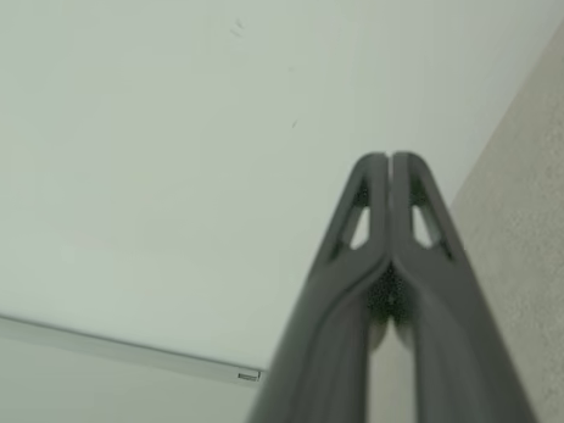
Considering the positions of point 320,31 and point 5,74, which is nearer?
point 320,31

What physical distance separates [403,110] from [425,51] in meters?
0.081

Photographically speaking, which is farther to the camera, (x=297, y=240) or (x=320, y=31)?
(x=297, y=240)

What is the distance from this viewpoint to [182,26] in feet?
2.184

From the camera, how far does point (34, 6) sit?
690mm

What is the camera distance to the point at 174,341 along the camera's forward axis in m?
1.088

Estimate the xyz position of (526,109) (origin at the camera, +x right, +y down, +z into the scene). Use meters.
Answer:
(0.172, -0.071, 0.398)

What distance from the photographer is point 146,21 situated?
671 millimetres

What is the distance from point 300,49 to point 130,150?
277 millimetres

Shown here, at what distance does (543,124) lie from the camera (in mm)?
364

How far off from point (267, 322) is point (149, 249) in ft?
0.731

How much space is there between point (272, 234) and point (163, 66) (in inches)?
11.15

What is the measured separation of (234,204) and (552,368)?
592mm

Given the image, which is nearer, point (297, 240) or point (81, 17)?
point (81, 17)

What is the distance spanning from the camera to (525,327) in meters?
0.321

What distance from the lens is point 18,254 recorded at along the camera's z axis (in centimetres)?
99.3

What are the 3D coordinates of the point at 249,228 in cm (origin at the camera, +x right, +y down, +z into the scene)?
(-4.4, 2.2, 86.7)

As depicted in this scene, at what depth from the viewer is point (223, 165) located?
79.4cm

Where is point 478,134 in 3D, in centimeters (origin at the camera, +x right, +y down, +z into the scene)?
(23.2, -9.0, 68.3)

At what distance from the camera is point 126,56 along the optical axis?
0.708m

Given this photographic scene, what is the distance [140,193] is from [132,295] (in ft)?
0.753
